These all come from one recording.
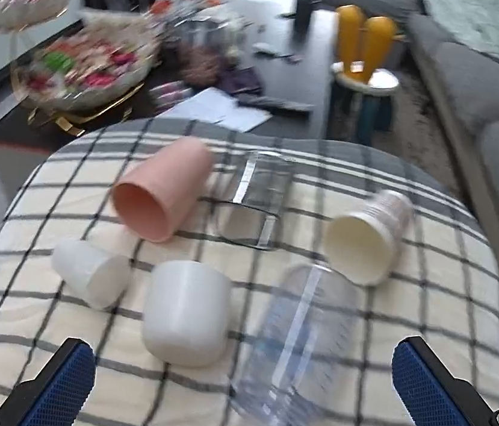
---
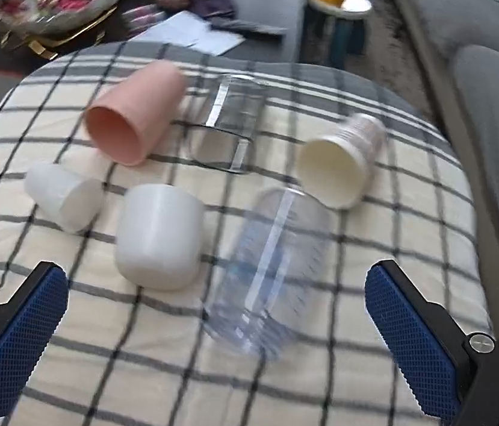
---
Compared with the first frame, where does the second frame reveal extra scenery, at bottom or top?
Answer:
Bottom.
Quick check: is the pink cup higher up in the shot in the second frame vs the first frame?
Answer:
Yes.
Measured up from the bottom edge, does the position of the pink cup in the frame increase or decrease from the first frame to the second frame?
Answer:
Increase.
